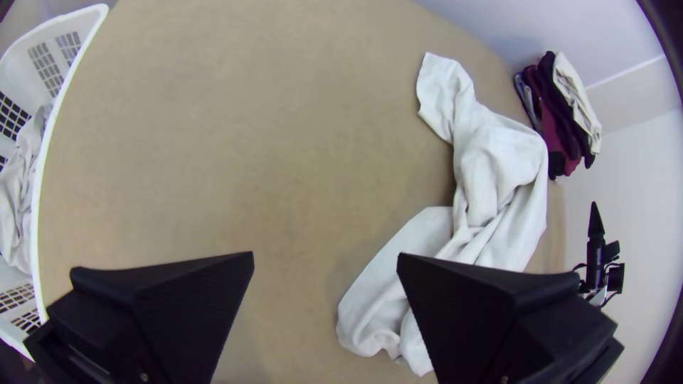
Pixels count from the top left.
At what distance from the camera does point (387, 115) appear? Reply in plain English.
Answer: Point (387, 115) lies at roughly 29.0 cm from the camera.
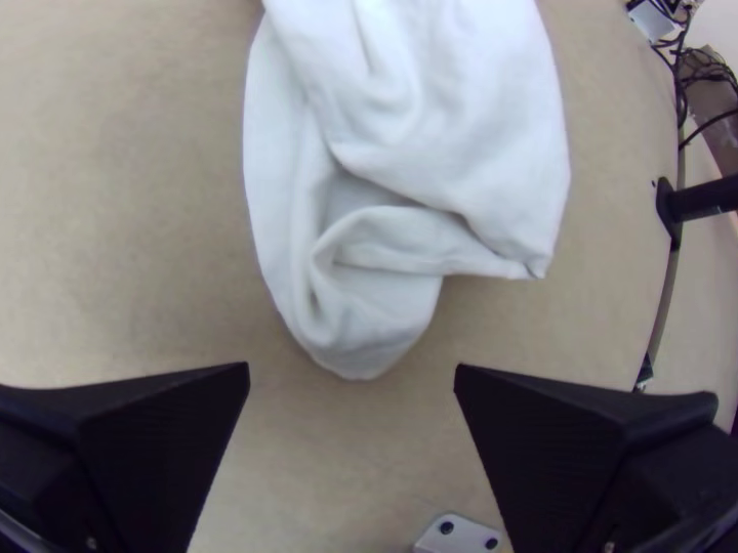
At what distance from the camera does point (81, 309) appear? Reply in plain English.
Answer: Point (81, 309) lies at roughly 11.3 cm from the camera.
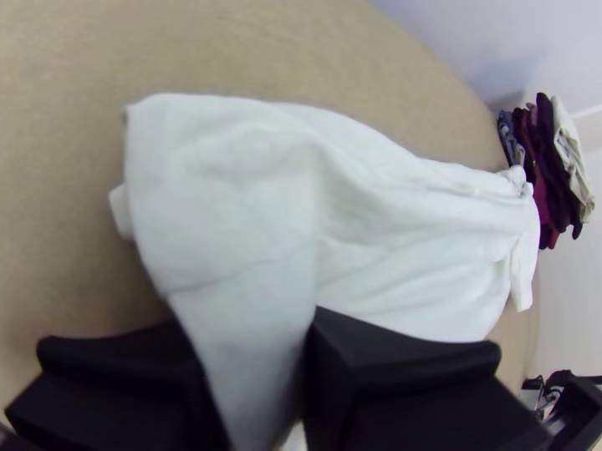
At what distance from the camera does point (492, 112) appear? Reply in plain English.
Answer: Point (492, 112) lies at roughly 53.4 cm from the camera.
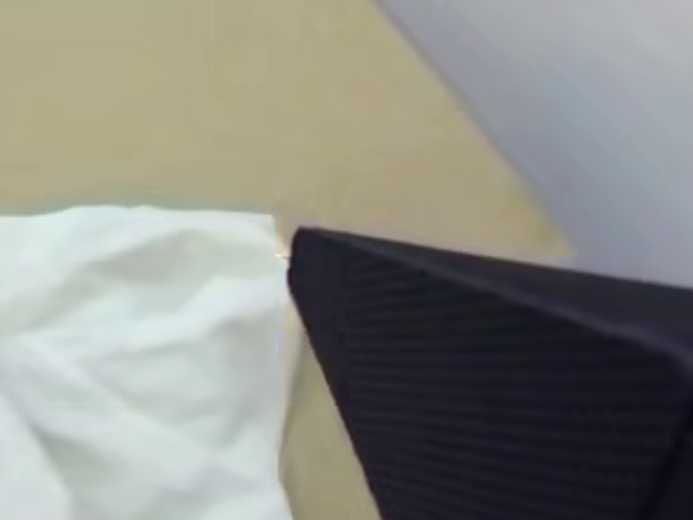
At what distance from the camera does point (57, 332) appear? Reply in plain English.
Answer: Point (57, 332) lies at roughly 28.9 cm from the camera.
